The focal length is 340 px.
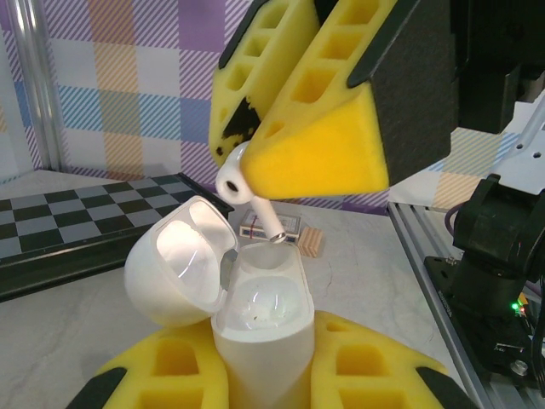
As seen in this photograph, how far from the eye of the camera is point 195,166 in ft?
2.36

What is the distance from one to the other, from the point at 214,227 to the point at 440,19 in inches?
3.09

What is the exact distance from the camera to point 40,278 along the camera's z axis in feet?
1.17

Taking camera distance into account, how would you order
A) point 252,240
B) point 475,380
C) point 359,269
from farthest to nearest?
point 252,240 → point 359,269 → point 475,380

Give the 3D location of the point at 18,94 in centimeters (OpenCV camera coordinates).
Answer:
(-49.5, -22.1, 65.6)

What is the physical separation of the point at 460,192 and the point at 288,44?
2.186 ft

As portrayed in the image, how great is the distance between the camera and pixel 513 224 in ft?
1.00

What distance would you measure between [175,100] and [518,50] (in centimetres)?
65.2

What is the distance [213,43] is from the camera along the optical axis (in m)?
0.62

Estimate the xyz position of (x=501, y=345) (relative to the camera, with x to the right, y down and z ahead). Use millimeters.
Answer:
(234, 139, 330)

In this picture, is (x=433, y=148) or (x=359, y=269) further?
(x=359, y=269)

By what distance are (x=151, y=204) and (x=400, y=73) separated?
456mm

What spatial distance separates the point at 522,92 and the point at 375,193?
0.59 metres

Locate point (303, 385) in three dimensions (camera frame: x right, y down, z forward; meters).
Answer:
(0.007, 0.035, 0.064)

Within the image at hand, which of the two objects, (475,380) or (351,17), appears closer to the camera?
(351,17)

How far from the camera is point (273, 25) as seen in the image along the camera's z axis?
0.372 feet

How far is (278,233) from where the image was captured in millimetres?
99

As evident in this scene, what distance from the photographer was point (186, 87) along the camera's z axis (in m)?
0.66

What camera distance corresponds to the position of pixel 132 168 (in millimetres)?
744

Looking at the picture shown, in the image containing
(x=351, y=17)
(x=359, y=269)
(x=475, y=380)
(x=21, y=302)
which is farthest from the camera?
(x=359, y=269)

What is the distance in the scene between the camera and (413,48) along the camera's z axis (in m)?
0.08

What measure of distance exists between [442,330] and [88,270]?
405mm

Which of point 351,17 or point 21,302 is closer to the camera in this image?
point 351,17
